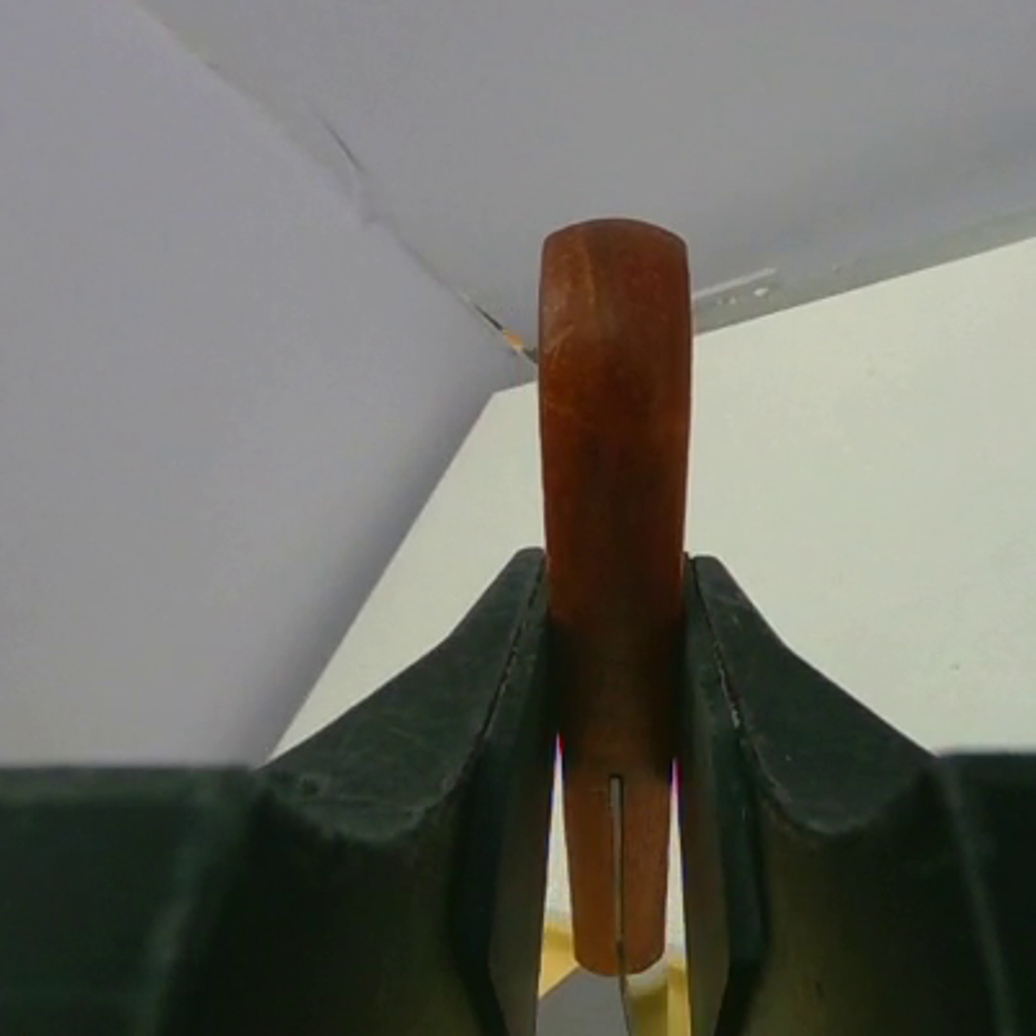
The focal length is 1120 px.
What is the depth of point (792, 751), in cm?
8.1
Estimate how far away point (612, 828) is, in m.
0.13
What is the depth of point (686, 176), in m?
0.53
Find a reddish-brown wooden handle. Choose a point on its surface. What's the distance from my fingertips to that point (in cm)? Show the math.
Where the fingertips would meet: at (615, 574), depth ≈ 14.9 cm
Reddish-brown wooden handle: at (612, 259), depth ≈ 10.1 cm
Ahead = object depth − fingertip depth = 10.1 − 14.9 = -4.8 cm
Right of the fingertips ≈ 0.1 cm
Down from the fingertips ≈ -3.4 cm
Total distance = √(ahead² + right² + down²) = √((-4.8)² + 0.1² + (-3.4)²) = 5.9 cm
